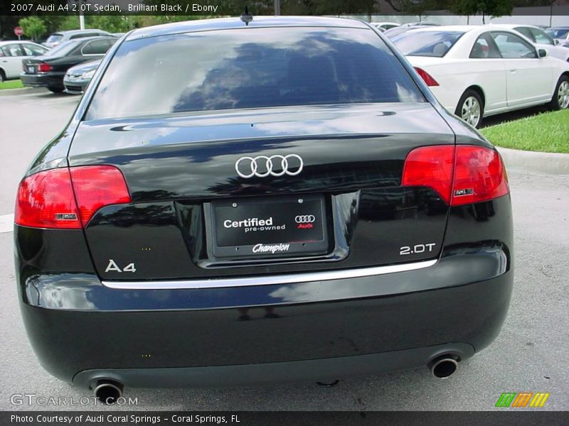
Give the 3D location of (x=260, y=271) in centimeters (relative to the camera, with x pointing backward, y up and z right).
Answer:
(-224, -21, -8)

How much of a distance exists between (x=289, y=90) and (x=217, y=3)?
56.8 m

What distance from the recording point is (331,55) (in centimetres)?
316

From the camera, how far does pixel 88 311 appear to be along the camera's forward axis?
2.21m

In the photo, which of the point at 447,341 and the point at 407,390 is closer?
the point at 447,341

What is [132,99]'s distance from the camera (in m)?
2.91

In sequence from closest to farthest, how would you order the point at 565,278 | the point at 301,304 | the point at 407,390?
1. the point at 301,304
2. the point at 407,390
3. the point at 565,278

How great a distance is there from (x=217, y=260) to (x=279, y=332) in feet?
1.10

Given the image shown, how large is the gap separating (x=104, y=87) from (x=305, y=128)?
120 cm

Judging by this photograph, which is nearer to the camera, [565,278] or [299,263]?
[299,263]

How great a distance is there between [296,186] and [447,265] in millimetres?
640

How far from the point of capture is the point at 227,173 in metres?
2.18

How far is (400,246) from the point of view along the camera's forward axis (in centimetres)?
230

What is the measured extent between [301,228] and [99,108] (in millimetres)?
1218

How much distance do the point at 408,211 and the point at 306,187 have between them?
40cm

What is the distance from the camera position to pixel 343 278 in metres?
2.23

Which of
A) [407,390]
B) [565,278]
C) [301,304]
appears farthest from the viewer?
[565,278]

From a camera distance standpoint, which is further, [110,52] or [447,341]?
[110,52]

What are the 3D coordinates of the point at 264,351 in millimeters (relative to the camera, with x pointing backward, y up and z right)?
(-2254, -495, -70)

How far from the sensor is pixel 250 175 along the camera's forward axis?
2.18m

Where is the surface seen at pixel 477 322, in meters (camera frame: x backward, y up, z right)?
(-2.42, -0.42, 0.74)

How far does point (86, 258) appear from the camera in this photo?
88.3 inches

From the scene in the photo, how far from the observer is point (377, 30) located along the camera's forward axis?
3.56 m
